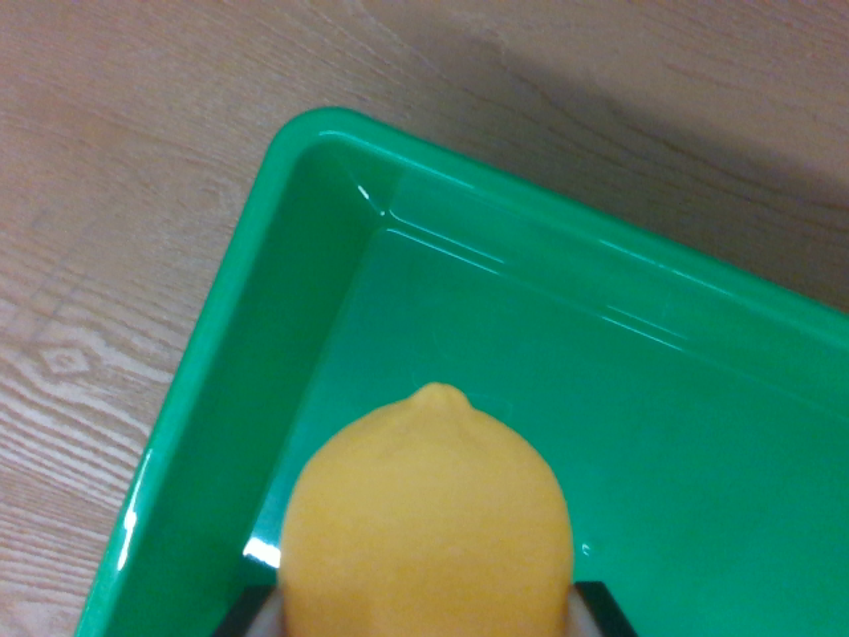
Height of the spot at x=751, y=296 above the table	14 cm
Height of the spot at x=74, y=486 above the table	0 cm
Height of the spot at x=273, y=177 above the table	13 cm
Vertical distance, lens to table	43 cm
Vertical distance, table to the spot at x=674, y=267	14 cm
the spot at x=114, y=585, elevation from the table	14 cm
